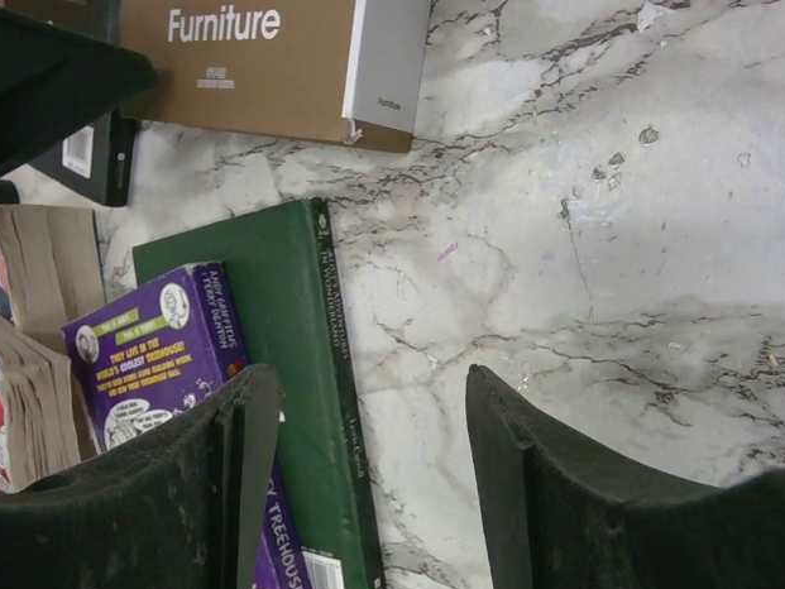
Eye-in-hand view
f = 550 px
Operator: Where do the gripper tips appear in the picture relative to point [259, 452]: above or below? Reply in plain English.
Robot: In the picture, the gripper tips are above point [259, 452].
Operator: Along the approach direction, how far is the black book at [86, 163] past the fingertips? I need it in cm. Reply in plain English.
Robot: Depth-wise, along the approach, the black book at [86, 163] lies in front of the fingers by 21.0 cm.
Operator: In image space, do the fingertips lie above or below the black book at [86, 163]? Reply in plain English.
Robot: In the image, the fingertips are below the black book at [86, 163].
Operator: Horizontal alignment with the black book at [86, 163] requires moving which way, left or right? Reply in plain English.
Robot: Horizontally, the black book at [86, 163] is offset from the gripper to the left.
